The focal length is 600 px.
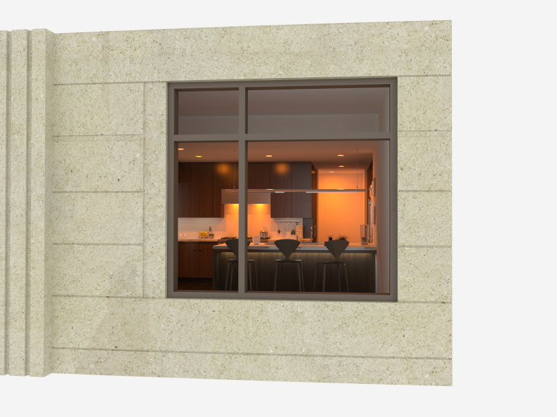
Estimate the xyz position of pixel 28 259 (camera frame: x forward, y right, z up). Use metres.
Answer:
(6.16, -2.54, -0.52)

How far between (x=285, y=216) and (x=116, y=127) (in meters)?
7.04

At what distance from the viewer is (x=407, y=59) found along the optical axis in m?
5.75

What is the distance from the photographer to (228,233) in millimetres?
13310

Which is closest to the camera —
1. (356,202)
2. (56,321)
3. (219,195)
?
(56,321)

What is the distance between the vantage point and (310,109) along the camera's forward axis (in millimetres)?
8811

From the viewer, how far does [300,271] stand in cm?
977

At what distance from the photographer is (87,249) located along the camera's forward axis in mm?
6176

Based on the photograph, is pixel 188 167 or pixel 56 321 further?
pixel 188 167

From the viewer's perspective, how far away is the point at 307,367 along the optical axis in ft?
19.1

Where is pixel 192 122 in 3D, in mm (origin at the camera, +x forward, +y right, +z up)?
(9502, -1353, 1371)

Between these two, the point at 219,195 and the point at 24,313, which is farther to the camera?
the point at 219,195

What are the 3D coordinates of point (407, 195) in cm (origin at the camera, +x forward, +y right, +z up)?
(573, 124, 13)

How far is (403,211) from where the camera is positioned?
5.73 meters

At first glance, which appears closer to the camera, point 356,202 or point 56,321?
point 56,321

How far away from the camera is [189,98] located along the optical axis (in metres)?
8.05

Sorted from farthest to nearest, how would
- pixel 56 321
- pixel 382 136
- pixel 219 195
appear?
pixel 219 195 → pixel 56 321 → pixel 382 136

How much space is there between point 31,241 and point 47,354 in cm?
116

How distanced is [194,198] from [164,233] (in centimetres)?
706

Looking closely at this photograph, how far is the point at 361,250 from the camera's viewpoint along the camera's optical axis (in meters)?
9.72

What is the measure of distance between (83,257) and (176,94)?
6.34 ft

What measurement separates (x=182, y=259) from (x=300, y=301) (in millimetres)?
7263

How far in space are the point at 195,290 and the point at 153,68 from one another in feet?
7.58
